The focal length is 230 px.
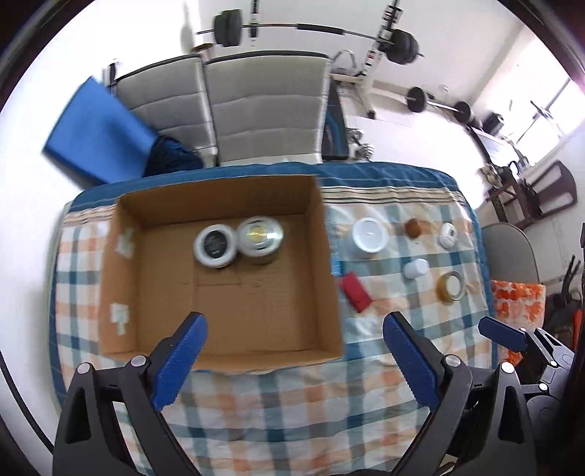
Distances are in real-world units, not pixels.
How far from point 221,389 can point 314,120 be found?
0.816 m

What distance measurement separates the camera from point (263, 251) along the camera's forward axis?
0.334 metres

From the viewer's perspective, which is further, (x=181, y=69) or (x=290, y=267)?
(x=181, y=69)

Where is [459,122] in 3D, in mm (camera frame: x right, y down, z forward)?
(2004, -1533, 1841)

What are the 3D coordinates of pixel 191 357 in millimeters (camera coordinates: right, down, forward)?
(-49, 52, 92)

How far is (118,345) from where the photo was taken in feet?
0.818

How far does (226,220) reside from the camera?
1.308 feet

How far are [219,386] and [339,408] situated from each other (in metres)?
0.206

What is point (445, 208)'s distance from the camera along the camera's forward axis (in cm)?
43.2

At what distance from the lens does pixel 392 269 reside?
402 millimetres

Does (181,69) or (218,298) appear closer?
(218,298)

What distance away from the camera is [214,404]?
0.972 ft

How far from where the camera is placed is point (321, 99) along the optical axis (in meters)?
0.625

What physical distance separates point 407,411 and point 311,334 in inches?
10.29

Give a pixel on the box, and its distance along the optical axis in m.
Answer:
[329, 278], 0.293 m

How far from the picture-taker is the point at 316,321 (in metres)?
0.357

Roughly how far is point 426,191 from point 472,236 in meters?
0.162
